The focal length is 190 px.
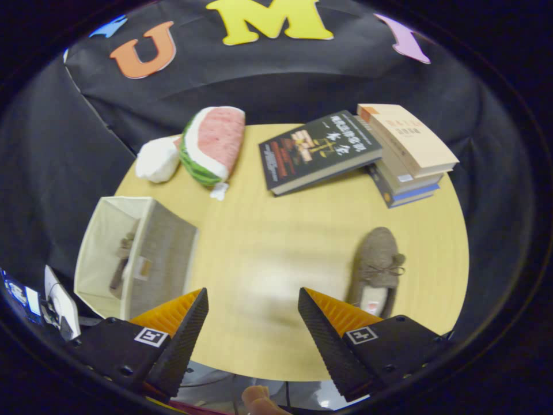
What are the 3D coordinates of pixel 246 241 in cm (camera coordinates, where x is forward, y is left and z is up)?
(36.8, 5.9, -8.0)

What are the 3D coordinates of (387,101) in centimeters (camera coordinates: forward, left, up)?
(47.8, -43.2, 45.2)

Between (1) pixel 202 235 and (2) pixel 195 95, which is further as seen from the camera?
(2) pixel 195 95

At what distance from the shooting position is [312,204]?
40.3cm

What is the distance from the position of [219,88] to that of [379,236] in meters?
0.725

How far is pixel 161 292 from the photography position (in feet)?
0.802

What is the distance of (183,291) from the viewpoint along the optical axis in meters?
0.312

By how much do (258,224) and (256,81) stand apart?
56.2cm

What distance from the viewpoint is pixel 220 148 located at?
39.9 centimetres

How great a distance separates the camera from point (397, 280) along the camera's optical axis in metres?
0.211

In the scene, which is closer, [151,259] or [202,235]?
[151,259]

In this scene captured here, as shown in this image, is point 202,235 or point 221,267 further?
point 202,235

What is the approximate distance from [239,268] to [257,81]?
0.665m

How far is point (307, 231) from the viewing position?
369mm

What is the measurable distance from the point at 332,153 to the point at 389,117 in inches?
9.40

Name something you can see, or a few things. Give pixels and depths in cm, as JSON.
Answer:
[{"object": "round wooden table", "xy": [281, 230], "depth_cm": 37.6}, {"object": "watermelon-slice plush", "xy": [213, 143], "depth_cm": 39.2}, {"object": "beige fabric storage box", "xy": [167, 253], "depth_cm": 27.9}, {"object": "black book", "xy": [317, 150], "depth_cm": 37.9}, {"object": "white plush", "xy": [158, 159], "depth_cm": 43.4}, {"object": "bow", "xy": [397, 270], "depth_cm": 22.0}]

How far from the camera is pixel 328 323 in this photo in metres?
0.083

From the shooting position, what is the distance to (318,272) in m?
0.317
